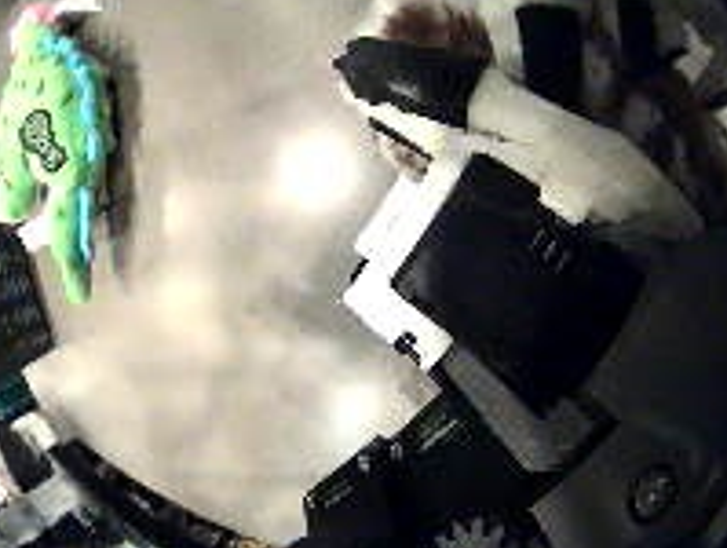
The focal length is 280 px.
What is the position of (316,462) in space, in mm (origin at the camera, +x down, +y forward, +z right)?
(125, 159, -25)

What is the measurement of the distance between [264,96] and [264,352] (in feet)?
0.43

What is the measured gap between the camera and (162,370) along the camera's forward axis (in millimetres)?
167

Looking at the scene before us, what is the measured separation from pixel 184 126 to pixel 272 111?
55 millimetres

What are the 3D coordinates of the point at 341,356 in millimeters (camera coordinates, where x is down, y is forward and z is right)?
(41, 135, -10)

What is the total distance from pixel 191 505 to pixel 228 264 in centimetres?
34.1

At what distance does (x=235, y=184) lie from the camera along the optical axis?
0.12 metres

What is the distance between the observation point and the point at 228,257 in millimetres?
131

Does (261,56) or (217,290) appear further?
(217,290)

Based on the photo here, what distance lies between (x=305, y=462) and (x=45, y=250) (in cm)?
34.4

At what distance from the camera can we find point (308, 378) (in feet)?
0.47

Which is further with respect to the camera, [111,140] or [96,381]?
[96,381]

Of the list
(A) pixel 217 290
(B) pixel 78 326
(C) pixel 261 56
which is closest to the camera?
(C) pixel 261 56

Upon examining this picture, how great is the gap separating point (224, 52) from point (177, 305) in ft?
0.49

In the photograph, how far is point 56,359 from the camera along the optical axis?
229 millimetres

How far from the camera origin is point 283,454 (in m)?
0.16

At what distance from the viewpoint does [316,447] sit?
15.6cm

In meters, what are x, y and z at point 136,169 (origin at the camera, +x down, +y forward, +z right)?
(-0.067, 0.126, -0.137)

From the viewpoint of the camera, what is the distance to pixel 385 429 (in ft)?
0.47

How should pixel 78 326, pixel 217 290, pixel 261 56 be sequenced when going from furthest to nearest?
pixel 78 326, pixel 217 290, pixel 261 56

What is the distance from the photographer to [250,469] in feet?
0.58

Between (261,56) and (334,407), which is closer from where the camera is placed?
(261,56)

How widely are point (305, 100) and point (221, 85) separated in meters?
0.05
